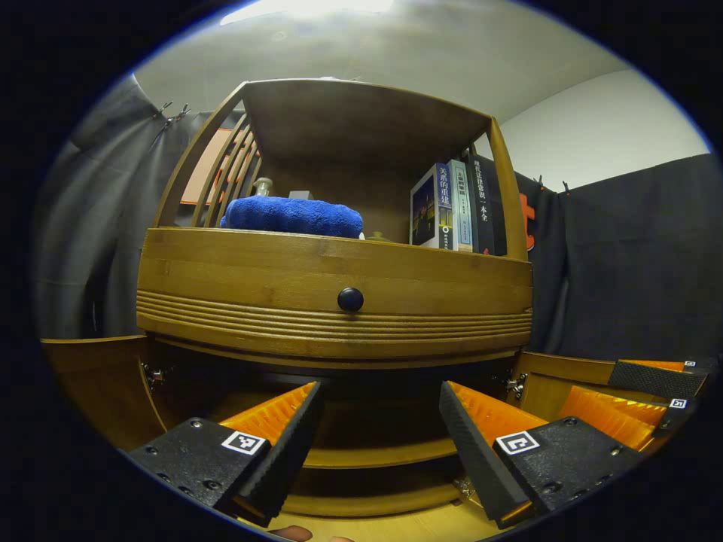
[request] what is distance between the shoe cabinet at <332, 278> and the spot at pixel <527, 373>
Answer can't see it if you can't see it.
[reply] 0.304m
